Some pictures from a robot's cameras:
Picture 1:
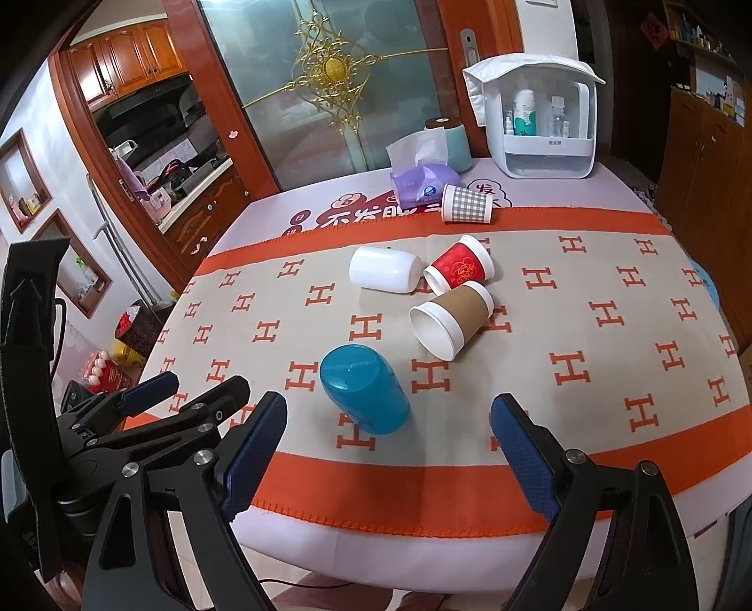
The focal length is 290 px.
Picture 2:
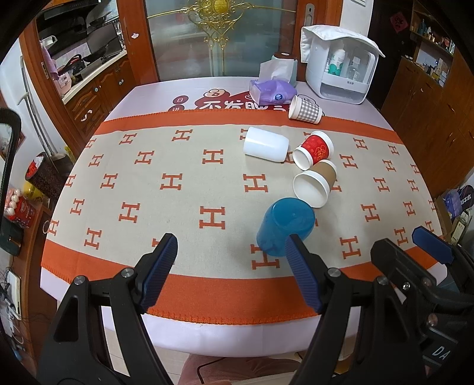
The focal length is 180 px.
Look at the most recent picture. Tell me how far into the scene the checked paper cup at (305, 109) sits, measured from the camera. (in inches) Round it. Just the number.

18

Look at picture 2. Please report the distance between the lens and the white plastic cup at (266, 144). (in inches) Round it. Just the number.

15

